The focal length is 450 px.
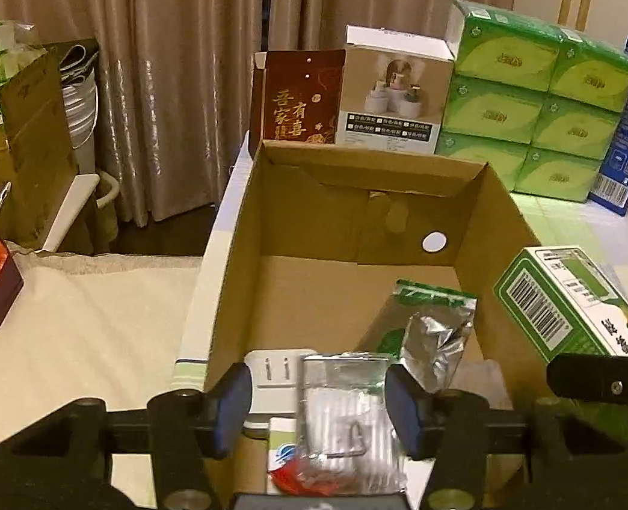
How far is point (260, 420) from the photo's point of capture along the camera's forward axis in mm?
282

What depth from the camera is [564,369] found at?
0.521 feet

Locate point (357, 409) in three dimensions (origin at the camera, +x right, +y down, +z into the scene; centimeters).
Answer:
(2.5, 9.2, 25.5)

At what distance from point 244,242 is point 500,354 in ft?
0.733

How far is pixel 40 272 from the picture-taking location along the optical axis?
80.2 cm

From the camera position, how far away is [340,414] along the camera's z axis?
0.253 meters

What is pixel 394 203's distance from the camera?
41.4 cm

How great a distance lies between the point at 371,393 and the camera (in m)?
0.264

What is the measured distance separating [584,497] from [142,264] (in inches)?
34.61

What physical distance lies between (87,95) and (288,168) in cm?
113.9

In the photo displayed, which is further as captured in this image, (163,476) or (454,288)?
(454,288)

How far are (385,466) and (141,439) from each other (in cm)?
17.5

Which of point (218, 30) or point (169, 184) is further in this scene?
point (169, 184)

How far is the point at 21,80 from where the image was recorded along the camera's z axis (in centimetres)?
80.0

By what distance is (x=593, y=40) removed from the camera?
47.0 cm

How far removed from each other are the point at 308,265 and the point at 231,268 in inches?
7.55

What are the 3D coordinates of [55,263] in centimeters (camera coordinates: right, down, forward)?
(-54.2, 1.6, 82.7)

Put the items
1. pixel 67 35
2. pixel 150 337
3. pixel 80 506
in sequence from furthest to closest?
pixel 67 35 > pixel 150 337 > pixel 80 506

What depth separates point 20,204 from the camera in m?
0.840

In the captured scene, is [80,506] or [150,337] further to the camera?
[150,337]

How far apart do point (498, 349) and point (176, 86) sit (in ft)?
4.753

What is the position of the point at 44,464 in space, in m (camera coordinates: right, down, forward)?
(-0.046, 0.036, 0.060)

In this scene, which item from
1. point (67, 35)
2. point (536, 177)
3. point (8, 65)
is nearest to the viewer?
point (536, 177)
